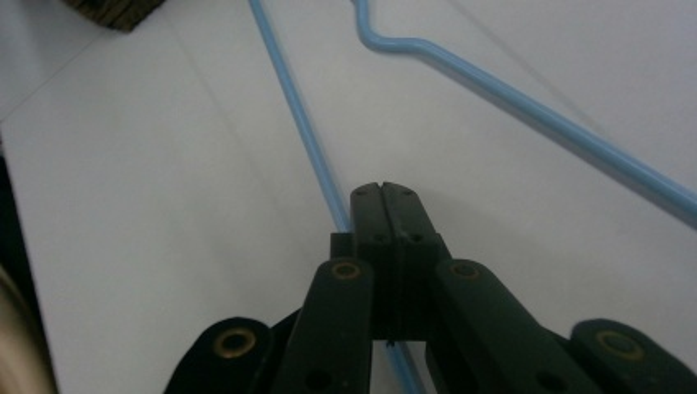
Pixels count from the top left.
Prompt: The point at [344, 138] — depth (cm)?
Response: Its depth is about 12.3 cm.

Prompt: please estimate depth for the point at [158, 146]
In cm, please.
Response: 14.8 cm from the camera.

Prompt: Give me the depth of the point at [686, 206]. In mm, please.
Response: 89 mm from the camera.

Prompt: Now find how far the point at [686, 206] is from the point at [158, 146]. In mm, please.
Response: Roughly 175 mm in a straight line.

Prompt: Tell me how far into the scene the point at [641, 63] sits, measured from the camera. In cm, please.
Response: Roughly 10.0 cm.

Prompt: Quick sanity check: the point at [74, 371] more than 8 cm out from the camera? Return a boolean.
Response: true

